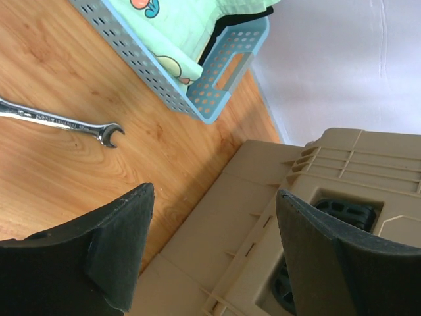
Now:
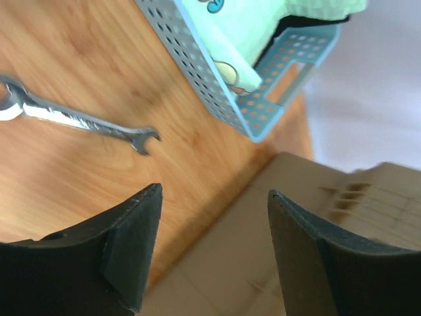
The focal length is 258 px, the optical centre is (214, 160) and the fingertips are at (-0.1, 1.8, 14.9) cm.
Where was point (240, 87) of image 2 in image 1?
[185, 77]
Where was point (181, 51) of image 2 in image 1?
[128, 51]
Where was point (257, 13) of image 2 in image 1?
[194, 16]
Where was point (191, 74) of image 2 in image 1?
[141, 71]
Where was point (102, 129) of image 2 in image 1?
[69, 126]
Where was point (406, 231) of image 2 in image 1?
[349, 177]
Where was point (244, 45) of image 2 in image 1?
[185, 43]
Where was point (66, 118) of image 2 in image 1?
[35, 118]
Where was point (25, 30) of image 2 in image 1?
out of view
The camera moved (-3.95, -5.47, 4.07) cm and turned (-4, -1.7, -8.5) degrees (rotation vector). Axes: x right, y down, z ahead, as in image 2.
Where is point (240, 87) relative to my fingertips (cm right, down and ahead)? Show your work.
In image 1: (185, 77)
Lens distortion: small
With the camera's turn undone = (185, 77) rotated by (4, 1.7, 8.5) degrees = (206, 54)
Shift in x = 206 - 240 = -34 px
Pixels from centre = 206 - 214 = -8 px
Depth = (focal length * move right - pixels from centre * move ahead) / shift = (258 * (-3.95) - (-8) * 4.07) / (-34) = (-1019.1 - (-32.56)) / (-34) = -986.54 / (-34) = 29.0 cm
Right of the camera = (x - centre x) * depth / focal length = (240 - 214) * 29.0 / 258 = 2.9 cm
Down from the camera = (y - centre y) * depth / focal length = (87 - 160) * 29.0 / 258 = -8.2 cm
Offset = (right, down, depth) - fingertips = (2.9, -8.2, 29.0) - (-0.1, 1.8, 14.9) = (3.0, -10.0, 14.1) cm
Between the fingers? no
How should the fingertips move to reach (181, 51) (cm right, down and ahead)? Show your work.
In image 1: (128, 51)
Lens distortion: small
With the camera's turn undone = (128, 51) rotated by (4, 1.7, 8.5) degrees = (152, 19)
Shift in y = 19 - 51 = -32 px
Pixels from centre = 19 - 160 = -141 px
Depth = (focal length * move down - pixels from centre * move ahead) / shift = (258 * (-5.47) - (-141) * 4.07) / (-32) = (-1411.26 - (-573.87)) / (-32) = -837.39 / (-32) = 26.2 cm
Right of the camera = (x - centre x) * depth / focal length = (181 - 214) * 26.2 / 258 = -3.4 cm
Down from the camera = (y - centre y) * depth / focal length = (51 - 160) * 26.2 / 258 = -11.1 cm
Offset = (right, down, depth) - fingertips = (-3.4, -11.1, 26.2) - (-0.1, 1.8, 14.9) = (-3.3, -12.9, 11.3) cm
Between the fingers? no
